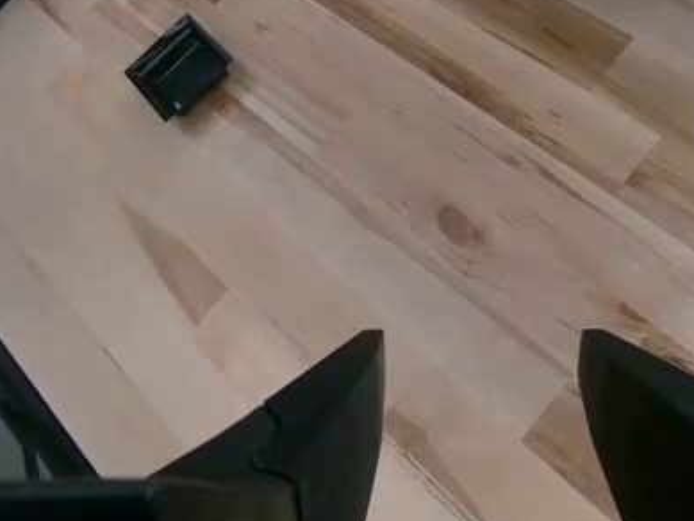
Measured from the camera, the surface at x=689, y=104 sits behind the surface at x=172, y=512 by 0.254 meters.
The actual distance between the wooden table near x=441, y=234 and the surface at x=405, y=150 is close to 0.060 meters.
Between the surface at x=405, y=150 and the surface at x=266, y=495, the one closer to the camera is the surface at x=266, y=495.
